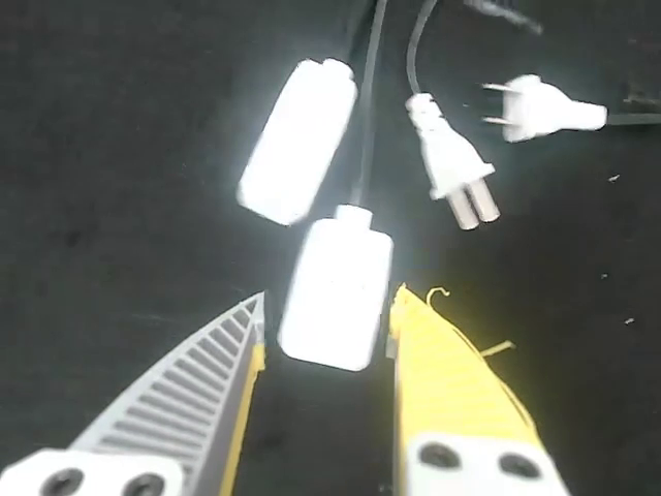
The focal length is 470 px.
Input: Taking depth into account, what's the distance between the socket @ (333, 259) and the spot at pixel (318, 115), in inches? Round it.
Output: Roughly 2 in.
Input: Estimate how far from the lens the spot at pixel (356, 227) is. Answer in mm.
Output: Roughly 155 mm.
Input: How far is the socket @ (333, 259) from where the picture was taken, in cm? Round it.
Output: Roughly 15 cm.
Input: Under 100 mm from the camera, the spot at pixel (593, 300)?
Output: No.
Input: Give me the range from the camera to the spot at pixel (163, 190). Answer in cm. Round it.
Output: Roughly 16 cm.
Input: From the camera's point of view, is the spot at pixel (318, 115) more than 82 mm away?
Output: Yes.
